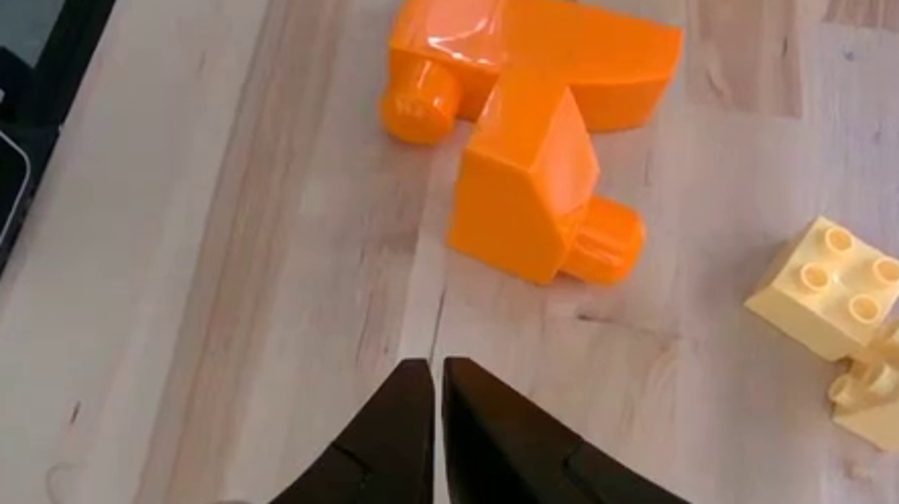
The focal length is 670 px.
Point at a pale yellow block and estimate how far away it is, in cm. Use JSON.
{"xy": [832, 283], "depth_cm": 19.9}
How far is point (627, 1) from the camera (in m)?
0.266
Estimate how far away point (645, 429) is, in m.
0.206
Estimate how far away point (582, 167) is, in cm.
19.2
